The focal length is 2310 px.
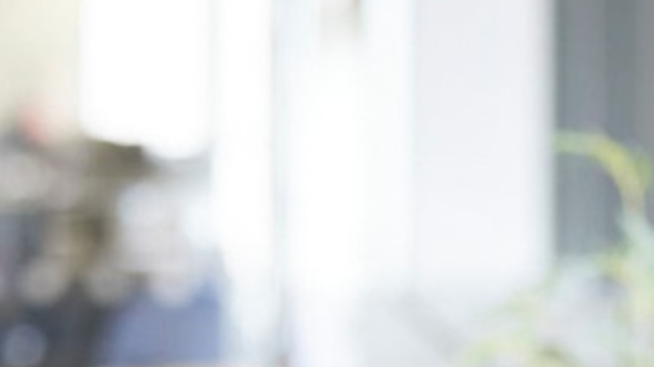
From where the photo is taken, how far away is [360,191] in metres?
4.75

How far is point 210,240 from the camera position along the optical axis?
4.52 m

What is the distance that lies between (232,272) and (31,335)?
41 cm

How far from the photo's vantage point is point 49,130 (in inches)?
173

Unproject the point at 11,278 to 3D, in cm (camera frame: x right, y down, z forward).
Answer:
(-61, 18, 444)

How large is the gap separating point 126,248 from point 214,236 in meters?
0.18

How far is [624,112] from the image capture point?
185 inches

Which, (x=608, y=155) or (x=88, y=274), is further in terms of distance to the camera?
(x=88, y=274)

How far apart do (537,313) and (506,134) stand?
2692mm

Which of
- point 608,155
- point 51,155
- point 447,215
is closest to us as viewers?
point 608,155

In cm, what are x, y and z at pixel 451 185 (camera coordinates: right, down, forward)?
(29, 0, 534)

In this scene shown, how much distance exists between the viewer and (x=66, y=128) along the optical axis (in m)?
4.40

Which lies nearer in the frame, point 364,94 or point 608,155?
point 608,155

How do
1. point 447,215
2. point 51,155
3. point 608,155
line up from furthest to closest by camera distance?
1. point 447,215
2. point 51,155
3. point 608,155

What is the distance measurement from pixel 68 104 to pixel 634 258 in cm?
197

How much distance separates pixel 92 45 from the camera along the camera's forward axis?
4.45 metres

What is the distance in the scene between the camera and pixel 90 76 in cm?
443

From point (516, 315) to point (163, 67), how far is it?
1956 mm

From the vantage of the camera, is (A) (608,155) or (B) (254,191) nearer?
(A) (608,155)

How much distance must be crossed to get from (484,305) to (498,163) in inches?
18.9

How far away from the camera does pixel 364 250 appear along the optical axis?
4.78 m

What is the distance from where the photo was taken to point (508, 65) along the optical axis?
533 centimetres

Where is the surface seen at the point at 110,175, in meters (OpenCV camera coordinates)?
(-0.42, -0.02, 4.43)
